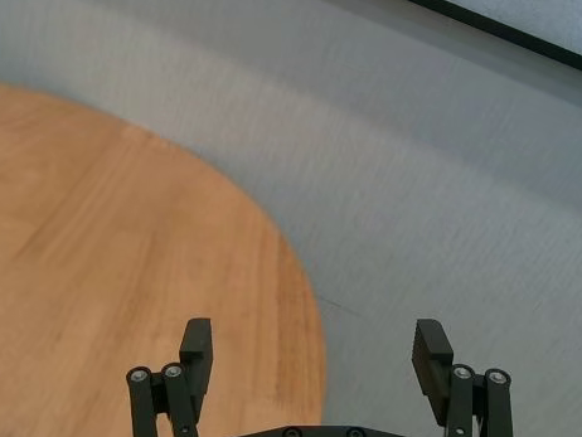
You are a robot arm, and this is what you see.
Question: Give the depth of pixel (165, 67) relative to the camera. Measure in mm. Leave out the unit.
Answer: 553

Question: Give the depth of pixel (97, 6) relative to the camera. Measure in mm. Leave out the unit.
Answer: 542

Question: Give the depth of pixel (413, 285) relative to the camera. Measure in mm. Leave out the unit.
Answer: 592

Question: Give the depth of pixel (22, 215) relative to the camera. Measure in mm. Leave out the unit.
Answer: 386

Question: Give the depth of pixel (155, 22) relative to the camera. Measure in mm. Leave out the unit.
Answer: 534

Question: Give the depth of pixel (406, 130) relative to the camera. Measure in mm. Leave out the unit.
Answer: 519

Question: Is pixel (245, 242) less than 200 mm away from where the picture was taken? Write 1 for yes and 0 for no.
Answer: 0

Question: Please determine how far apart pixel (406, 130) and pixel (165, 67) are. Measure in mm. Leave out the unit.
Answer: 276

